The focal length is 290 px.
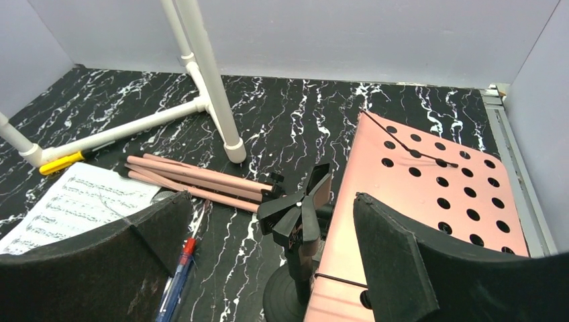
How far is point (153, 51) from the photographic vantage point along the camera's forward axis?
78.9 cm

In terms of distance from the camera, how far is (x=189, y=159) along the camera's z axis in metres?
0.575

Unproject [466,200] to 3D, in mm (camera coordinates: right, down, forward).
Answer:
(263, 53, 417)

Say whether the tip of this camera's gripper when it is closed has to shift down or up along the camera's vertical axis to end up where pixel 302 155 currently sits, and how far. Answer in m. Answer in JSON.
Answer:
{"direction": "up", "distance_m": 0.033}

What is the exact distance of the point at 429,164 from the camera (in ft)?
1.496

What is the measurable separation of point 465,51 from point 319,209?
1.573 feet

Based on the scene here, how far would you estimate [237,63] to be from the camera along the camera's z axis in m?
0.759

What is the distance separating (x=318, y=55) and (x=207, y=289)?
55.2 centimetres

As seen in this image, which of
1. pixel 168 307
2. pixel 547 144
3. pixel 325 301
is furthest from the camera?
pixel 547 144

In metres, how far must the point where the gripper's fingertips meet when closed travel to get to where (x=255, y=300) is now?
0.295

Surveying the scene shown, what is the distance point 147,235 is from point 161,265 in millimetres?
19

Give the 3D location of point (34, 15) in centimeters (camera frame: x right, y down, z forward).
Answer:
(-67.5, -40.0, 77.7)

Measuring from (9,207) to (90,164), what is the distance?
0.149m

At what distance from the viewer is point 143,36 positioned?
0.758 m

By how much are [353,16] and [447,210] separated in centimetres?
43.6

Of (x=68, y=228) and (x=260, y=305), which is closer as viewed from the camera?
(x=260, y=305)

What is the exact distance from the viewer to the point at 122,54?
0.817 metres

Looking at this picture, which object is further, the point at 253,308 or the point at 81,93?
the point at 81,93

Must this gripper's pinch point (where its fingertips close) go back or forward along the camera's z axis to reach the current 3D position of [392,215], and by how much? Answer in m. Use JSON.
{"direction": "back", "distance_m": 0.040}

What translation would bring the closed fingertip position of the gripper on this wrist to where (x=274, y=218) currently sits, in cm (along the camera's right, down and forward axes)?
(0.0, 2.3, 6.8)

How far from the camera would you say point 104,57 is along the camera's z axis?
2.757 feet

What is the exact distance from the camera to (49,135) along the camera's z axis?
26.16 inches

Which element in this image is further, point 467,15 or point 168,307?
point 467,15

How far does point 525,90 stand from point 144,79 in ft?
2.922

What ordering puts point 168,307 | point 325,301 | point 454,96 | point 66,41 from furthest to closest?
point 66,41 → point 454,96 → point 168,307 → point 325,301

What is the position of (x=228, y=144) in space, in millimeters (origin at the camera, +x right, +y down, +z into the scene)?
(-100, -34, 515)

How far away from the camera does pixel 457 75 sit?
64.8cm
